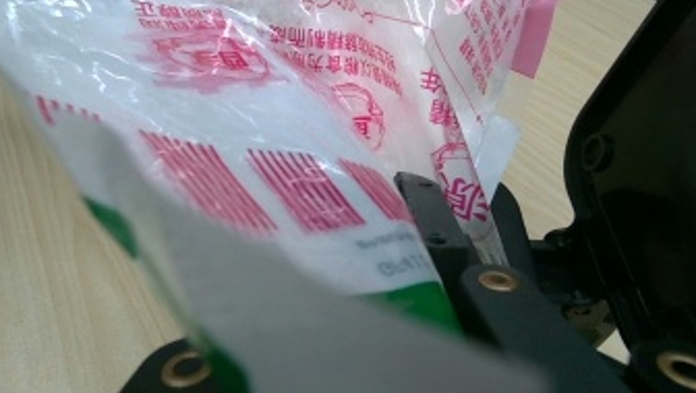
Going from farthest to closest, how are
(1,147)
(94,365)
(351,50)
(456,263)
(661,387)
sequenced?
(1,147), (94,365), (351,50), (456,263), (661,387)

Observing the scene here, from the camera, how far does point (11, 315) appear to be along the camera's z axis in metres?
0.18

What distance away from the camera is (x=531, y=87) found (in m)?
0.32

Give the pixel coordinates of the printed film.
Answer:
[307, 89]

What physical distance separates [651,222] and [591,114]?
0.115 ft

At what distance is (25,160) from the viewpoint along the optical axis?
0.775 feet

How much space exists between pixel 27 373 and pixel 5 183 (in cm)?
10.6

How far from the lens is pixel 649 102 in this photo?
0.10 metres

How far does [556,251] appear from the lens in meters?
0.10

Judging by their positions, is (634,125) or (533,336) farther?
(634,125)

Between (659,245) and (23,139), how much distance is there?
29.0 centimetres

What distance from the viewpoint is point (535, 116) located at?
11.64 inches

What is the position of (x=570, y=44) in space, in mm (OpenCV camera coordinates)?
(183, -125, 363)

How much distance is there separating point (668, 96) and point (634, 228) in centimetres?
3.1

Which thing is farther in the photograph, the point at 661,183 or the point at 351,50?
the point at 351,50

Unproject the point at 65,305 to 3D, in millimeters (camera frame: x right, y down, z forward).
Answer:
(-117, 45, 187)

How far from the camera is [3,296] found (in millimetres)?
188

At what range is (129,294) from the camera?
0.19 metres
